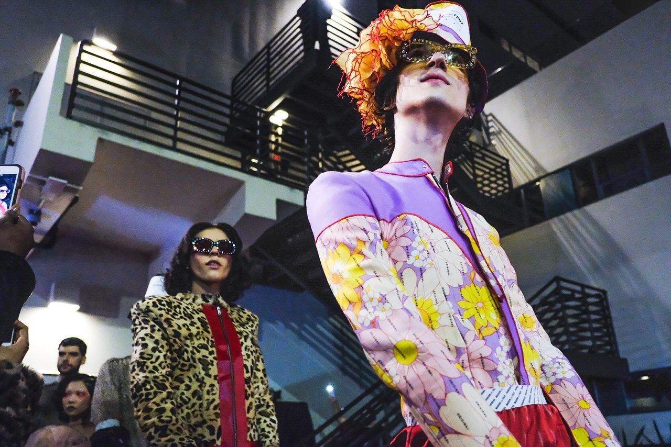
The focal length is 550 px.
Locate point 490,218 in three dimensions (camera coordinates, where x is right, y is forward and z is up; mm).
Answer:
(2621, 9211, 93)

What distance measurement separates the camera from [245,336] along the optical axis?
97.8 inches

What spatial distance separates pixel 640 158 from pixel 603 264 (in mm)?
1687

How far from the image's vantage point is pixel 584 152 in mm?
9141

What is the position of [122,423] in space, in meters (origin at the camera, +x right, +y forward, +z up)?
(-1.03, 2.65, -0.97)

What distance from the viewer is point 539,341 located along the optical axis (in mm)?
1150

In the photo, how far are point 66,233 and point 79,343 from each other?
3.12 meters

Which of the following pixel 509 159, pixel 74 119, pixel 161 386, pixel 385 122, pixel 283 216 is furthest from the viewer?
pixel 509 159

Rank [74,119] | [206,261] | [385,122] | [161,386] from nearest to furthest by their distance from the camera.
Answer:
[385,122], [161,386], [206,261], [74,119]

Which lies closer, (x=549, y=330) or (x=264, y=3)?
(x=549, y=330)

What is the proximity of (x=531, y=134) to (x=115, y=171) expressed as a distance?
24.4ft

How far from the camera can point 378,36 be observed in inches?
49.5

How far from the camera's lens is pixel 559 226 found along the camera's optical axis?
29.9 feet

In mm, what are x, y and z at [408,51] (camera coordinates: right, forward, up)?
(161, 1205, 380)

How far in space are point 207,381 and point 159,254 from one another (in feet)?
19.5

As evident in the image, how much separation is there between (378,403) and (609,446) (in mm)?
4969

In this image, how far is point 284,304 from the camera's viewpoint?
8.60 m

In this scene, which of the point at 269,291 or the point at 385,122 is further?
the point at 269,291

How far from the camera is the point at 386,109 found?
4.33ft

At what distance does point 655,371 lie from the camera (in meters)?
7.51

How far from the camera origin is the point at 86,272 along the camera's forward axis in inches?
285

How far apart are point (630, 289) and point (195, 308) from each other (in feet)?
24.4

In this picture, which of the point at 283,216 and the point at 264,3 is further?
the point at 264,3
